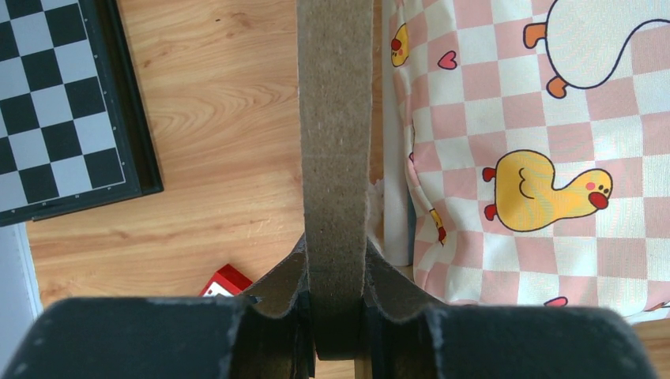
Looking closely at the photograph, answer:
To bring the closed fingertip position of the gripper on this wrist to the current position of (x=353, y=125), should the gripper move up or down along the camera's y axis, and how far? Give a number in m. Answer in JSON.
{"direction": "up", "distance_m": 0.031}

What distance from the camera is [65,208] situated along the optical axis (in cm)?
34.3

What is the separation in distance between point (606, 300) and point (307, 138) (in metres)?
0.237

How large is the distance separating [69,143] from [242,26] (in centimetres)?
21.1

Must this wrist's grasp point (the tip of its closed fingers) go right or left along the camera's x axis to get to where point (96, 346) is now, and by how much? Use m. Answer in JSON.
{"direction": "left", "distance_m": 0.021}

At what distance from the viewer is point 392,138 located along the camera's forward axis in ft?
0.941

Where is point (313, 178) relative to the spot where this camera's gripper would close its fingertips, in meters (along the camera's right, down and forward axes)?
(-0.004, -0.020, -0.078)

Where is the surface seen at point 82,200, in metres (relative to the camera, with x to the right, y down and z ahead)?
(-0.261, 0.008, 0.341)

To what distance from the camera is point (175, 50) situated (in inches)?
14.29

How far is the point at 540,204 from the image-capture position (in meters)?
0.215

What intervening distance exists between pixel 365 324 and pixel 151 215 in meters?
0.370

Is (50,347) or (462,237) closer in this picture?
(50,347)

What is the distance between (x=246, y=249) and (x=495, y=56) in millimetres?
295

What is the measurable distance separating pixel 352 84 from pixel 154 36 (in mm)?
390

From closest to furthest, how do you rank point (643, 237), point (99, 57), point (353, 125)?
point (353, 125), point (643, 237), point (99, 57)

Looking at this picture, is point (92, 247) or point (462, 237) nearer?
point (462, 237)

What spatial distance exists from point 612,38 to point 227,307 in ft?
0.849

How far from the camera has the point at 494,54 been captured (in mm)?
217

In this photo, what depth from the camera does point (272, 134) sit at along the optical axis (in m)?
0.362

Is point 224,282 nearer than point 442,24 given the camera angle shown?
No

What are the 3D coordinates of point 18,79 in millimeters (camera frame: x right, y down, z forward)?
(-320, -113, 336)

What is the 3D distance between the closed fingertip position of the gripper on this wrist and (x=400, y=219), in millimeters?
149

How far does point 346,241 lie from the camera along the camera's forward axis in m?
0.078

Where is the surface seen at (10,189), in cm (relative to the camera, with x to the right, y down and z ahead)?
(-33.7, -0.4, 34.4)

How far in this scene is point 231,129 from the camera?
36.5 cm

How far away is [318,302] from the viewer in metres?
0.085

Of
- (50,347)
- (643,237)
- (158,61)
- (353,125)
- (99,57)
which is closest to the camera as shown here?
(50,347)
